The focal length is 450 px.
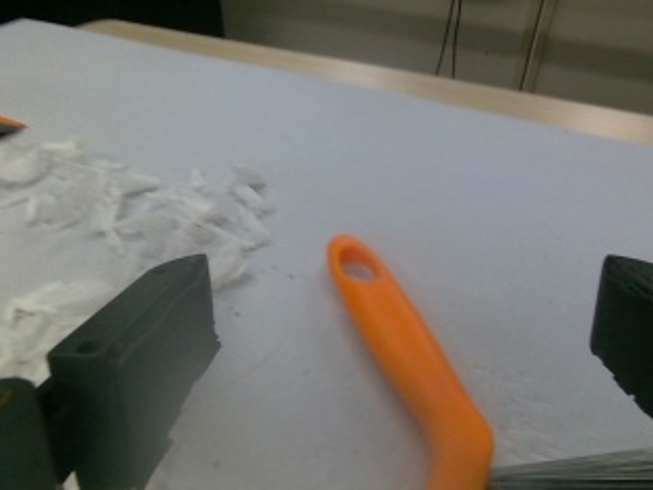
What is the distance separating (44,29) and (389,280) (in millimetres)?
526

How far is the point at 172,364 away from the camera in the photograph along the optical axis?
3.09 inches

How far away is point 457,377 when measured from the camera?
0.544 ft

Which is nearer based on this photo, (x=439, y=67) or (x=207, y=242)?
(x=207, y=242)

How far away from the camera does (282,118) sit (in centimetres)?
33.3

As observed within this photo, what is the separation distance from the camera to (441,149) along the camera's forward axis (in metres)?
0.29

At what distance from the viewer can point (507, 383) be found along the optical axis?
0.16m

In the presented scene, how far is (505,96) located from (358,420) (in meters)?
0.35

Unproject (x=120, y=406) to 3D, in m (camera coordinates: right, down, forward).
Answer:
(-0.028, 0.022, 0.064)

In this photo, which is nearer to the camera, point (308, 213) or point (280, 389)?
point (280, 389)

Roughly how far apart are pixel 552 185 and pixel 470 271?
0.10 metres

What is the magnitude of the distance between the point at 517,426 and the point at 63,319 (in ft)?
0.61

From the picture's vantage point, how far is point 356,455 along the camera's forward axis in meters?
0.15

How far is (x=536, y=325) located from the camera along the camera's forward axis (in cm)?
18.2

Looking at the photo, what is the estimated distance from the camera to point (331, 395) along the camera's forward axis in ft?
0.54

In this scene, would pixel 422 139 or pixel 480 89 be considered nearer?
pixel 422 139

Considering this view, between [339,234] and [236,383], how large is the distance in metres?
0.09

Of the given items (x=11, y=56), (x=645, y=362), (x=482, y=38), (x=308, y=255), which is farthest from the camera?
(x=482, y=38)

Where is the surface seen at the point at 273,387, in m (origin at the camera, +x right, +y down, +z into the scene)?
(-0.019, 0.053, 0.168)

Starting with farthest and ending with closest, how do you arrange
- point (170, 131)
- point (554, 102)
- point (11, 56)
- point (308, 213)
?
point (11, 56) → point (554, 102) → point (170, 131) → point (308, 213)

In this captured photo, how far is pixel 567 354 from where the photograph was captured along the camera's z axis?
6.74 inches

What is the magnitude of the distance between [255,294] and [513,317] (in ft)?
0.37

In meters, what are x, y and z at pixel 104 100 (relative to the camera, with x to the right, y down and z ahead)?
(-0.174, -0.114, 0.367)
